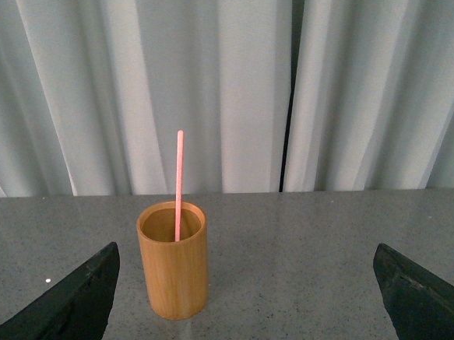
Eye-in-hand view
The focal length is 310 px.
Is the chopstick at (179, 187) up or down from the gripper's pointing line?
Down.
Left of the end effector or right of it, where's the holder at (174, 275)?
Left.
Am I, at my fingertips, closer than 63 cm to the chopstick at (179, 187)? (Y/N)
Y.
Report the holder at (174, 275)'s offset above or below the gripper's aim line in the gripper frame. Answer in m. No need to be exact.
0.20 m down.
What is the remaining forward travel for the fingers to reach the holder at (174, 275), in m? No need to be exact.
Roughly 0.18 m.
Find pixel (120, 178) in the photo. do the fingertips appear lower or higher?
Lower.
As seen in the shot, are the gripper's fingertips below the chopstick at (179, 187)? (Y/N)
Y.
